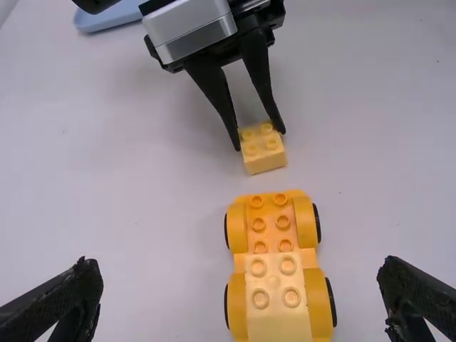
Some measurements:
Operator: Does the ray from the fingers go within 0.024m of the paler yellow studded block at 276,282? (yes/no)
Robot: No.
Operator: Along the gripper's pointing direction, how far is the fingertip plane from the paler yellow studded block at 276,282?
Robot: 0.035m.
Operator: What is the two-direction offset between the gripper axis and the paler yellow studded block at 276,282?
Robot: Right: 0.022m, down: 0.042m.
